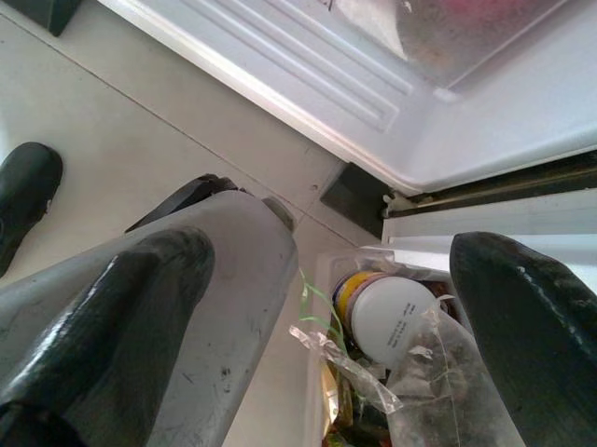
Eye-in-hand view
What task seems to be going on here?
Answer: Handling items in an open fridge
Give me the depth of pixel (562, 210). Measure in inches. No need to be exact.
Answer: 9 inches
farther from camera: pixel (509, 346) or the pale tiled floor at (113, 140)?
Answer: the pale tiled floor at (113, 140)
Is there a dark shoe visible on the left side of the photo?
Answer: Yes, there is
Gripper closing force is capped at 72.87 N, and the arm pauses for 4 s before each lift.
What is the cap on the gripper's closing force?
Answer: The gripper's closing force is capped at 72.87 N.
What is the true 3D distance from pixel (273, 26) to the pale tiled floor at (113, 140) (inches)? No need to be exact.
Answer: 11 inches
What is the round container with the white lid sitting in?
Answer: A clear bin
